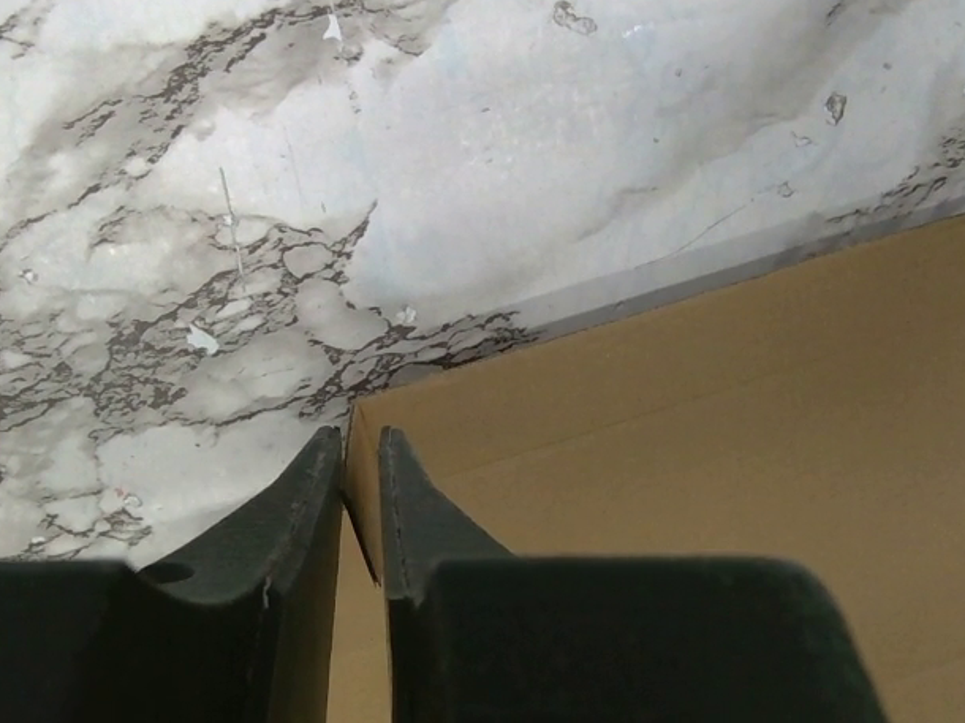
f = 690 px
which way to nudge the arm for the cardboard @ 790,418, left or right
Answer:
right
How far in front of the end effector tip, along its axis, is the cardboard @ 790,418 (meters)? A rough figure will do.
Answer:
0.04
